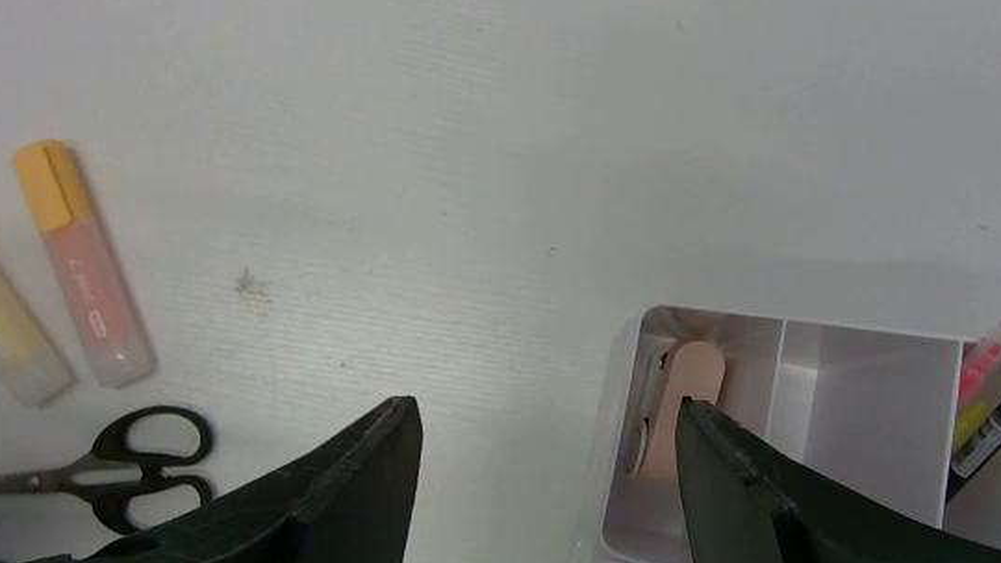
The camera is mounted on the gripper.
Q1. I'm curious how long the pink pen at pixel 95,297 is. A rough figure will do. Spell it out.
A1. twelve centimetres

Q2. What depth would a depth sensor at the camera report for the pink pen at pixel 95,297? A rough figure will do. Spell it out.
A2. thirty-two centimetres

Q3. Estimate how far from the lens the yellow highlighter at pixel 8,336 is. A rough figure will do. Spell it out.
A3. thirty-two centimetres

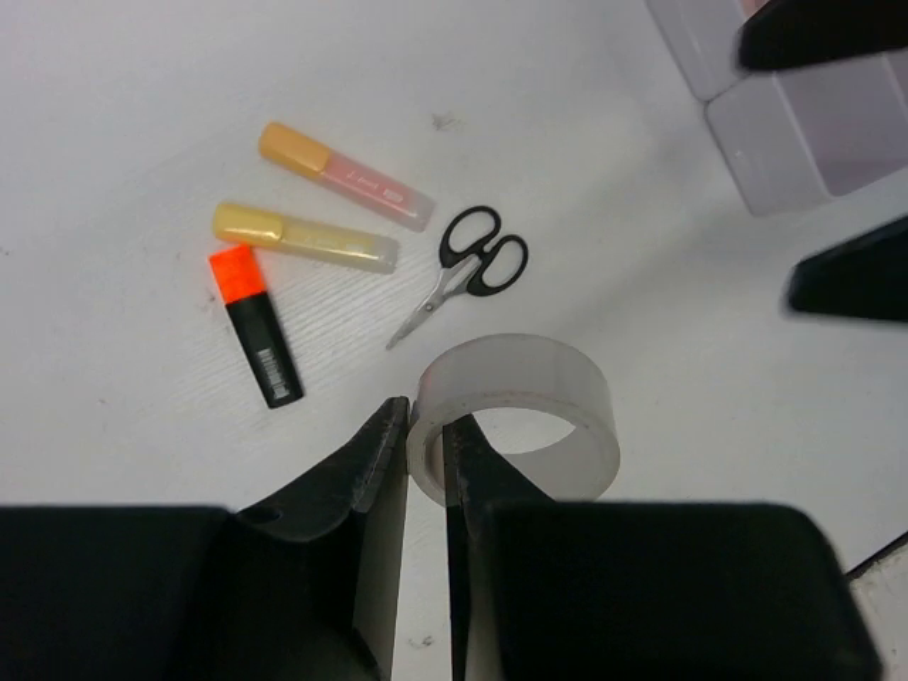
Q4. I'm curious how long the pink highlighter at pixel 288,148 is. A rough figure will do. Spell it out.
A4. twelve centimetres

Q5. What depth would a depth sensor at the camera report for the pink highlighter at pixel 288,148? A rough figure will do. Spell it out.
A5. thirty-five centimetres

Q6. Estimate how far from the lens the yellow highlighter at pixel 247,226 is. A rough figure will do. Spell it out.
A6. thirty-four centimetres

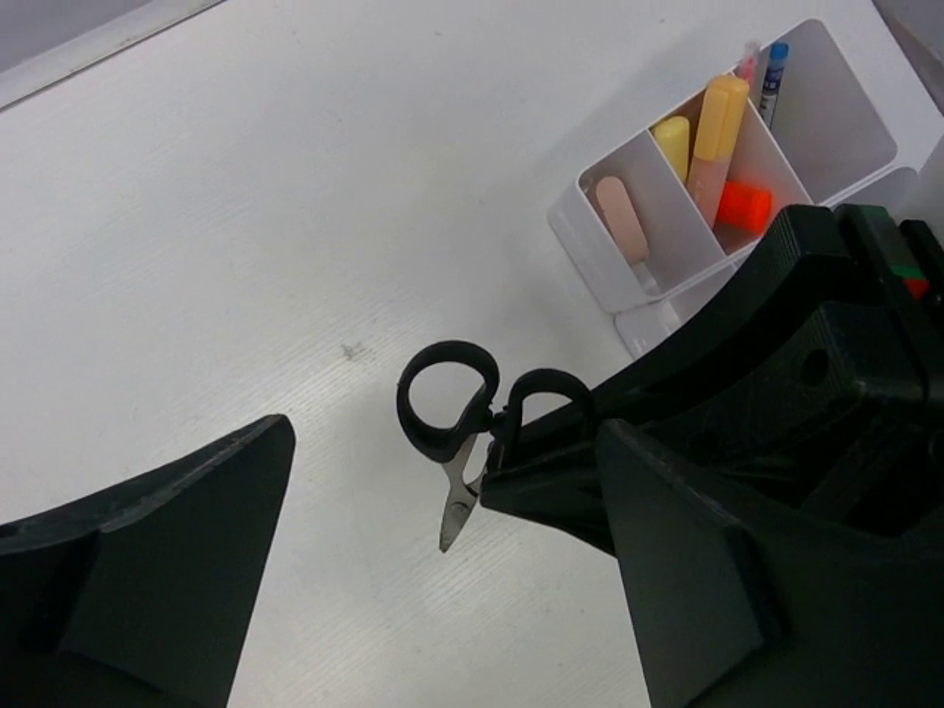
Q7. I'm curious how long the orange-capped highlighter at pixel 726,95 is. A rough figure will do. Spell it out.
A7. seven centimetres

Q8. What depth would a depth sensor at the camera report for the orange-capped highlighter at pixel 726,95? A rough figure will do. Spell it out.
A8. thirty-two centimetres

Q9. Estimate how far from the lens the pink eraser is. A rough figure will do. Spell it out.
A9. thirty-nine centimetres

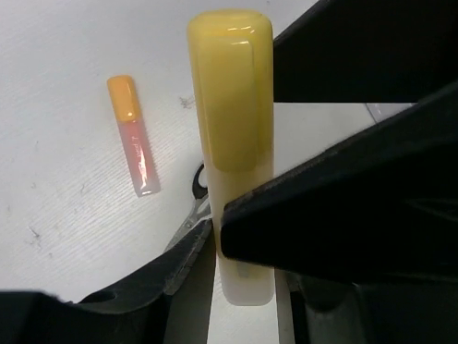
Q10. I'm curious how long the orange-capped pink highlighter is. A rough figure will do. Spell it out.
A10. twelve centimetres

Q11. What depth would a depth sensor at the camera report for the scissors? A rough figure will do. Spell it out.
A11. thirty-seven centimetres

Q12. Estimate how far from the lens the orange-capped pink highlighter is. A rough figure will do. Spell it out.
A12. thirty-five centimetres

